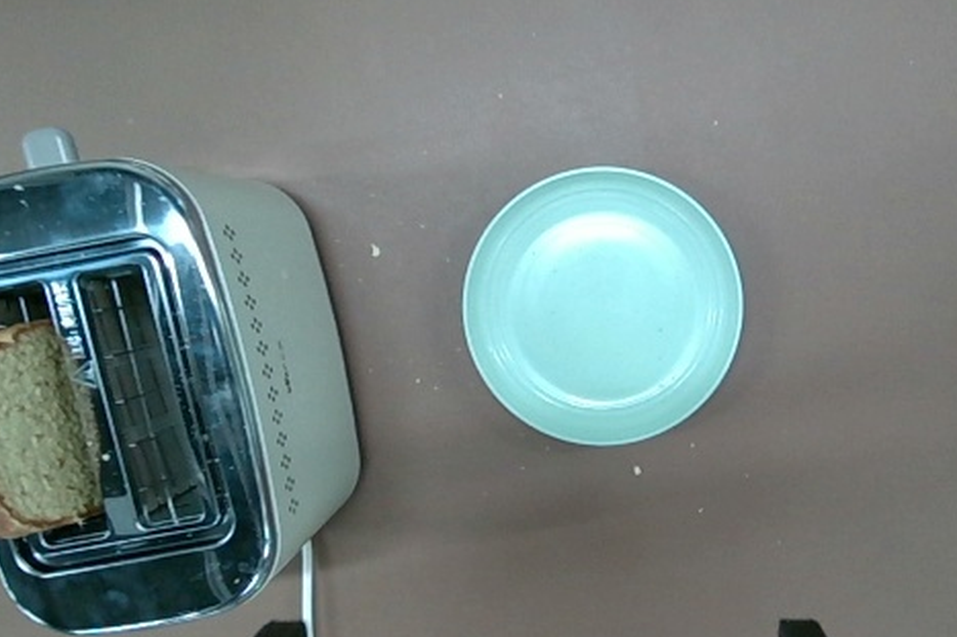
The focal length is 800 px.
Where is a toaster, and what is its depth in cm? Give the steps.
Position in the image: (177, 277)
Edges: (90, 163), (209, 613)
Size in the image = √((209 - 90)² + (613 - 163)²) = 465 px
Real size ≈ 24.4 cm
Depth = focal length · real size / size in the image = 800 · 24.4 / 465 = 42.0 cm
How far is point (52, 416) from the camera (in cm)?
41.1
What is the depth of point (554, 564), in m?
0.614
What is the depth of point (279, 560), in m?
0.441
